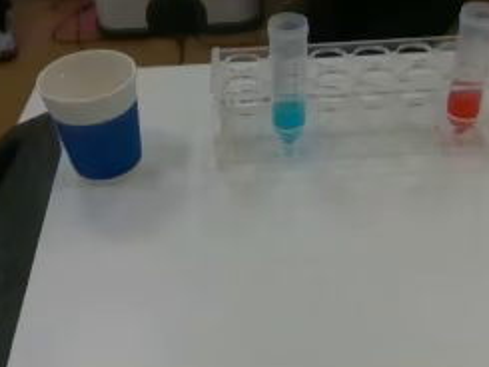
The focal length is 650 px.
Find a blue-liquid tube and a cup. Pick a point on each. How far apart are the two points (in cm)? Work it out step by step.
Blue-liquid tube: pixel (286, 26), depth ≈ 50.0 cm
Cup: pixel (86, 84), depth ≈ 52.9 cm
Difference in the image plane ≈ 16.8 cm
Depth difference = 52.9 - 50.0 = 2.9 cm
Straight-line distance = √(difference in the image plane² + depth difference²) = √(16.8² + 2.9²) = 17.0 cm
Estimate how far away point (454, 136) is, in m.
0.57
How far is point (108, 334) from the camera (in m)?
0.43
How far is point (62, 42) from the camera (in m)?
2.25
